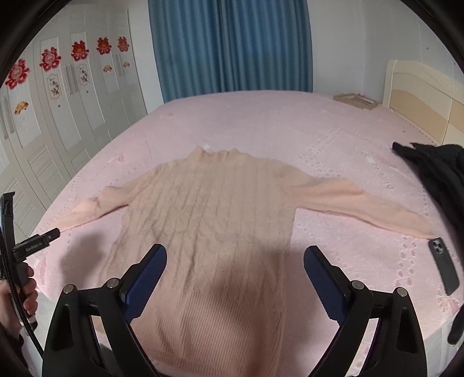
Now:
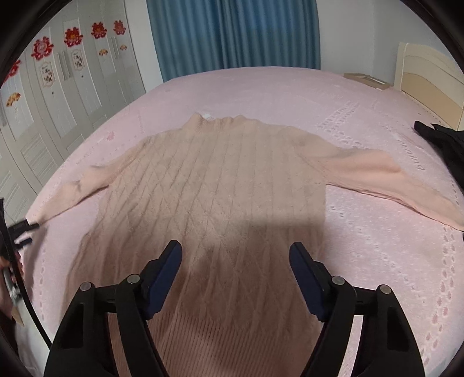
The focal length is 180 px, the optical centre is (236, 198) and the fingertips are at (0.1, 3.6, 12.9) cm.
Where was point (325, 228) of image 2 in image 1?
[291, 239]
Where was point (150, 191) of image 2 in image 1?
[166, 212]
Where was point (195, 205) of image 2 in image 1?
[201, 222]
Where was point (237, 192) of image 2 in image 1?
[231, 213]
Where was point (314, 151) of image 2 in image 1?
[290, 181]
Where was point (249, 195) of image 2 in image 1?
[239, 216]
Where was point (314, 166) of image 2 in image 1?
[288, 193]
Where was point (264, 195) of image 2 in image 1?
[249, 216]
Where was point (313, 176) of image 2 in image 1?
[286, 201]
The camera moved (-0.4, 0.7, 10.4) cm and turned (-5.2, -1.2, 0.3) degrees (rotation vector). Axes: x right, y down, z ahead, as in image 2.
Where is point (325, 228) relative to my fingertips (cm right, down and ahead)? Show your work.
Same point in image 1: (291, 239)
Lens distortion: too large to triangulate
Depth by eye: about 19.4 cm
Right of the camera: about 10.7 cm
Down from the camera: about 3.5 cm
From the fingertips = (right, down, depth) - fingertips = (10.7, 3.5, 19.4) - (0.1, 3.6, 12.9) = (10.6, -0.1, 6.5) cm
If I closed now, would that point be between the fingertips? no
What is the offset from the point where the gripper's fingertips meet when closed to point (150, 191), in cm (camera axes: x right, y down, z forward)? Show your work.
Same point in image 1: (166, 212)
Lens distortion: too large to triangulate
Depth by eye: about 26.1 cm
Right of the camera: about -13.5 cm
Down from the camera: about -1.1 cm
From the fingertips = (right, down, depth) - fingertips = (-13.5, -1.1, 26.1) - (0.1, 3.6, 12.9) = (-13.6, -4.7, 13.2) cm
If I closed now, would that point be between the fingertips? no
